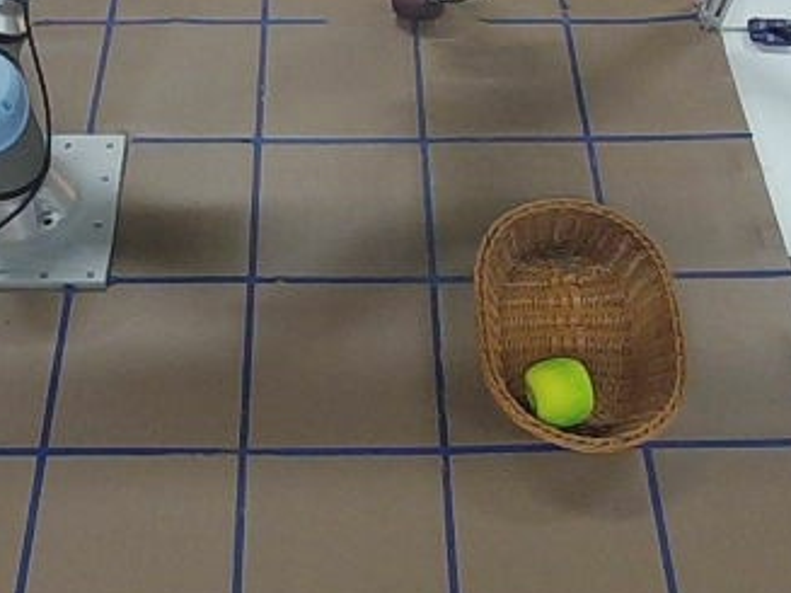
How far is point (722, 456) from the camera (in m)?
1.051
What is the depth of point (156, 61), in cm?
137.9
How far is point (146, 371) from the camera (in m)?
1.118
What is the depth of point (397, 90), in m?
1.348
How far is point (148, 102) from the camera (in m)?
1.336
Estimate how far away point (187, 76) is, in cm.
136.5
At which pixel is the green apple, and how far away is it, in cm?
(559, 390), 99.8 cm
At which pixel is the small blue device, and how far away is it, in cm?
(760, 30), 149.9 cm
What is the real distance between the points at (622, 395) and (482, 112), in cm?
48.7
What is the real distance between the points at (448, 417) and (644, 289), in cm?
29.4
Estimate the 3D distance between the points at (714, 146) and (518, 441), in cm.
56.5
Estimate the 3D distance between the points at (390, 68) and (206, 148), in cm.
31.3
